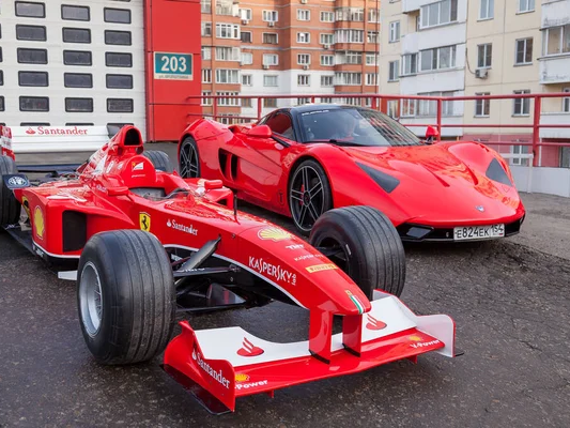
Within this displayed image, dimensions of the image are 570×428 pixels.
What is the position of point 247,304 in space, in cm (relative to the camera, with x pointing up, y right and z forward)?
(-49, -20, 355)

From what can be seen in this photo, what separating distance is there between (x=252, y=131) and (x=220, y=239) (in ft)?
10.8

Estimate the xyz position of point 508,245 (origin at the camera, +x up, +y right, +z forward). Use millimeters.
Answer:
(-281, 1993, 5874)

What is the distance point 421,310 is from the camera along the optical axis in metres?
4.16

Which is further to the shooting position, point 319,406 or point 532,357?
point 532,357

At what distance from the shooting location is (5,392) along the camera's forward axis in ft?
9.52

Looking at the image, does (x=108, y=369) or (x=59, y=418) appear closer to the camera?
(x=59, y=418)

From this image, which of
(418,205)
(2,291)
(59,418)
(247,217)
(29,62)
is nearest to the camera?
(59,418)

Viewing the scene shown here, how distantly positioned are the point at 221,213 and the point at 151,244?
2.67 ft

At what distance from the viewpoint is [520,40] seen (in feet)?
121

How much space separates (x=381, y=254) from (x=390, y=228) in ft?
0.73

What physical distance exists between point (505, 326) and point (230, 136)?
14.7 feet

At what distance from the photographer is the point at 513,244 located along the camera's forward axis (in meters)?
5.90

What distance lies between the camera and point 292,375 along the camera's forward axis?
262 centimetres

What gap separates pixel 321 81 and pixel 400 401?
2815 inches

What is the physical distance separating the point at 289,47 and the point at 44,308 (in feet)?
226

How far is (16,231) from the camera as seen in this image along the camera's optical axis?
5869 millimetres

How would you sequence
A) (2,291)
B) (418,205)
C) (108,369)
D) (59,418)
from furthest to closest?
1. (418,205)
2. (2,291)
3. (108,369)
4. (59,418)

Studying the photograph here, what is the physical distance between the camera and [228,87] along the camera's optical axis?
6783 centimetres

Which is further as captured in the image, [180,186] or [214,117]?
[214,117]

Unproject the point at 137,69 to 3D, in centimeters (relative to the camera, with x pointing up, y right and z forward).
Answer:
(326, -332, 1464)

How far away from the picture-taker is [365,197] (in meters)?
5.62

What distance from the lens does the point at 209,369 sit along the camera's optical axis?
2594mm
